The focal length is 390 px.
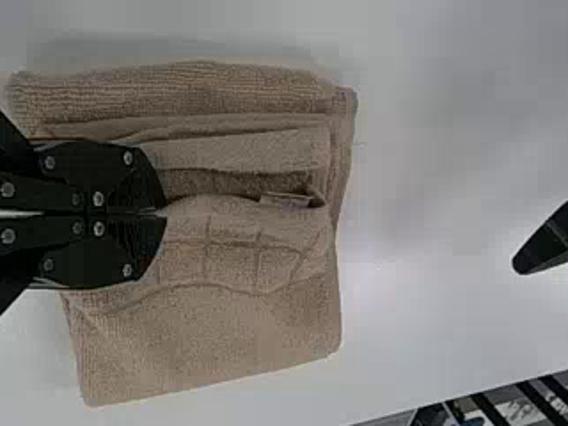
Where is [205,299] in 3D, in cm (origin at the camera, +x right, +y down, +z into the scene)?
(-5.1, 5.6, 25.1)

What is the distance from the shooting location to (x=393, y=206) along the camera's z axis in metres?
0.312

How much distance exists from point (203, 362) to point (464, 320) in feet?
0.981

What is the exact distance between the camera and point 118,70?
0.659 feet

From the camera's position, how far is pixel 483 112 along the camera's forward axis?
29.6 cm

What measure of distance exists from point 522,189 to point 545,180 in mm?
28

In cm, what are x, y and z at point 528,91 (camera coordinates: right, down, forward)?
(19.6, -9.7, 30.0)

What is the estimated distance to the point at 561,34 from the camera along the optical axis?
11.19 inches

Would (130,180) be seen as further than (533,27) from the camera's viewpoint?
No

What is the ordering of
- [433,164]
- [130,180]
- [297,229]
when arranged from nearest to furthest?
[130,180] → [297,229] → [433,164]

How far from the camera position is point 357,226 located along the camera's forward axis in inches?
12.22

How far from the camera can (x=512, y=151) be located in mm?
325

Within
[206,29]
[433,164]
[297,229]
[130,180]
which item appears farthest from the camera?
[433,164]

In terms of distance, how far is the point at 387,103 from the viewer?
26.7 cm

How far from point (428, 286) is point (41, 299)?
321 millimetres

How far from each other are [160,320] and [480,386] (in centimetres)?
45.5

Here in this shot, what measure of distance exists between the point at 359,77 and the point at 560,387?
1.940 m

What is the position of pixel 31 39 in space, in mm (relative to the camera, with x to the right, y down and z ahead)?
(-124, -85, 191)

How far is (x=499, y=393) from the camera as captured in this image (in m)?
2.461

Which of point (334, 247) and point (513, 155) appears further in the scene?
point (513, 155)

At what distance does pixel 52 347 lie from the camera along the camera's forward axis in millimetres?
263

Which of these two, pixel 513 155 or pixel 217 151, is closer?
pixel 217 151

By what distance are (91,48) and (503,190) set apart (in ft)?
1.107
